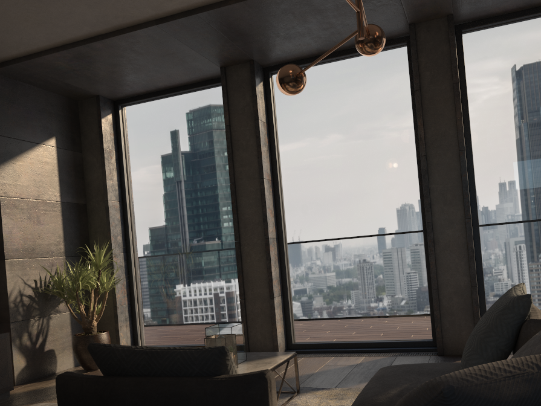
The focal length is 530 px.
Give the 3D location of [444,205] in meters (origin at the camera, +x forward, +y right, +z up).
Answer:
(4.78, 1.56, -0.02)

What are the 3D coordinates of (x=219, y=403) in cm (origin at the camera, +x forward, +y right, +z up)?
(149, -15, -58)

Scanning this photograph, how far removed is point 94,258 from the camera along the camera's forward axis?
530cm

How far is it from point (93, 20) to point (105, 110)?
186 cm

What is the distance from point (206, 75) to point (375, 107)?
1.84 metres

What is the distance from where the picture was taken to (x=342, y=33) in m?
5.07

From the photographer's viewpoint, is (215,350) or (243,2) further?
(243,2)

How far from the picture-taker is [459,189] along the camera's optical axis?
4.74 metres

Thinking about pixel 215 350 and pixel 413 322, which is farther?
pixel 413 322

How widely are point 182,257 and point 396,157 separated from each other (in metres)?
2.59

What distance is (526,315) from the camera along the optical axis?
2.19m

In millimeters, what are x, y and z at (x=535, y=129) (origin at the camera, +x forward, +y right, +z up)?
(4801, 2355, 649)

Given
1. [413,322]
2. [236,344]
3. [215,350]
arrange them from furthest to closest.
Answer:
[413,322] > [236,344] > [215,350]

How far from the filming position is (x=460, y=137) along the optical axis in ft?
15.6

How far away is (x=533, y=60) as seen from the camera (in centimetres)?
485

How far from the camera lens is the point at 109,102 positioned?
20.9ft

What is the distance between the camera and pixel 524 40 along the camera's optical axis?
4.89 metres

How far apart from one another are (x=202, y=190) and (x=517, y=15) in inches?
138

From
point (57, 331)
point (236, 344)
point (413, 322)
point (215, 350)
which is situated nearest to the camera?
point (215, 350)

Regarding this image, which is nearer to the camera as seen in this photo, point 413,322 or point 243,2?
point 243,2

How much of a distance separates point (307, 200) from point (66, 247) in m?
2.67

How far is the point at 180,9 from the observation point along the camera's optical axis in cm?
445

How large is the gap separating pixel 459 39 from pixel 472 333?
11.4 ft
